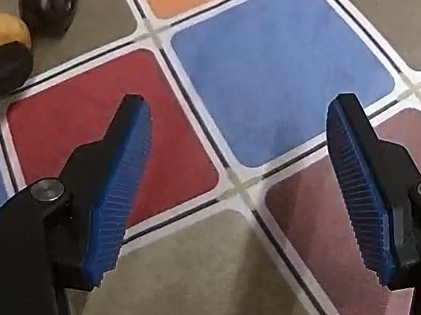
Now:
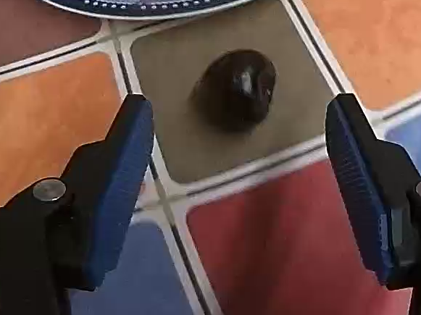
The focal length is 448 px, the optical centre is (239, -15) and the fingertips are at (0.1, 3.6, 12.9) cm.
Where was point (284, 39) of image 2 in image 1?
out of view
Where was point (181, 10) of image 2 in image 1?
out of view
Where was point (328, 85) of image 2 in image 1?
[126, 3]
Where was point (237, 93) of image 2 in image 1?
[39, 7]
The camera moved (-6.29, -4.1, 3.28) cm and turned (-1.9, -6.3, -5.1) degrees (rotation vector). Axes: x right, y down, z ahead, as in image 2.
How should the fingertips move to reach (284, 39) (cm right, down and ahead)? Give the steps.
Same point in image 1: out of view, so can't triangulate
Depth ≈ 18.2 cm
Right of the camera = (x − centre x) × depth / focal length = (284 − 239) × 18.2 / 448 = 1.8 cm
Down from the camera = (y − centre y) × depth / focal length = (39 − (-15)) × 18.2 / 448 = 2.2 cm
Offset = (right, down, depth) − fingertips = (1.8, 2.2, 18.2) − (0.1, 3.6, 12.9) = (1.7, -1.4, 5.3) cm
If I closed now, would that point be between the fingertips? no
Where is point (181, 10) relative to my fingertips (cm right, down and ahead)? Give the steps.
Same point in image 1: out of view, so can't triangulate
Depth ≈ 17.5 cm
Right of the camera = (x − centre x) × depth / focal length = (181 − 239) × 17.5 / 448 = -2.3 cm
Down from the camera = (y − centre y) × depth / focal length = (10 − (-15)) × 17.5 / 448 = 1.0 cm
Offset = (right, down, depth) − fingertips = (-2.3, 1.0, 17.5) − (0.1, 3.6, 12.9) = (-2.4, -2.6, 4.6) cm
If I closed now, would that point be between the fingertips? no
